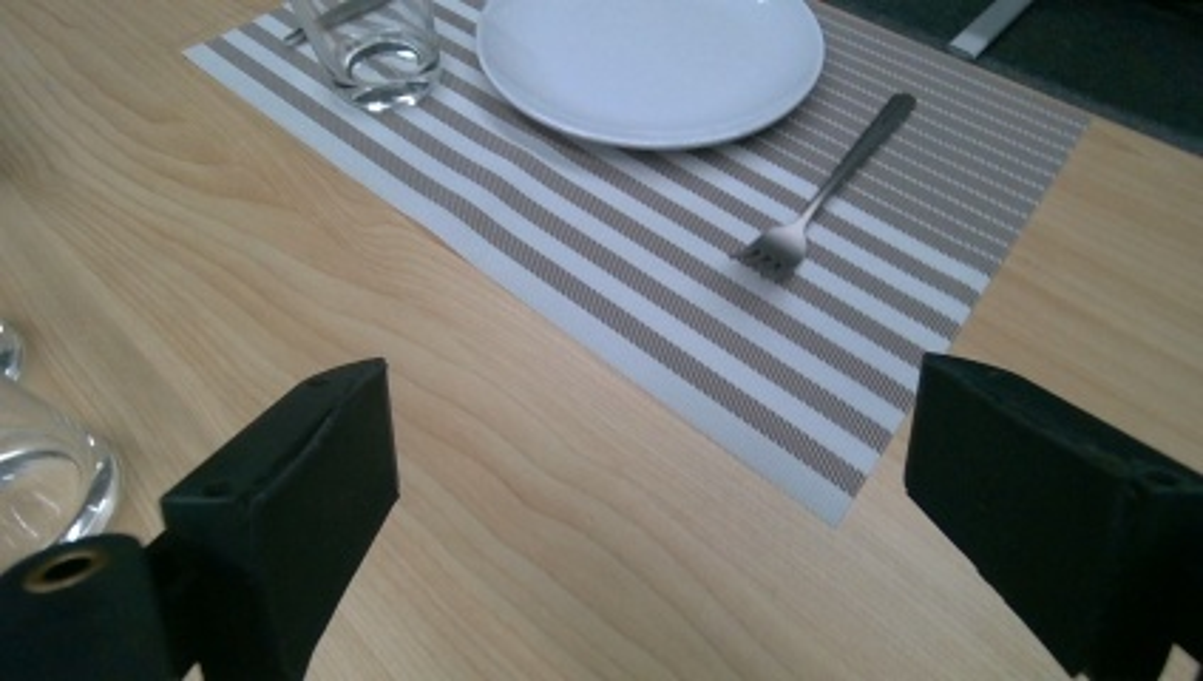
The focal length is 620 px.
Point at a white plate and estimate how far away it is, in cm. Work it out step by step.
Position in the image: (645, 75)
Edges: (489, 75), (818, 75)
Size in pixels = 818 - 489 = 329 px
Actual size ≈ 18.0 cm
Depth = focal length × actual size / size in pixels = 620 × 18.0 / 329 = 33.9 cm
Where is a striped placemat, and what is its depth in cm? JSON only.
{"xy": [602, 228], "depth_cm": 30.1}
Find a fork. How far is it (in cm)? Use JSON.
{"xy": [775, 253], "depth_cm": 28.6}
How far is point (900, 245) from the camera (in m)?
0.296
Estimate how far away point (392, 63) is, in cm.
36.8
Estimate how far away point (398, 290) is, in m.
0.281
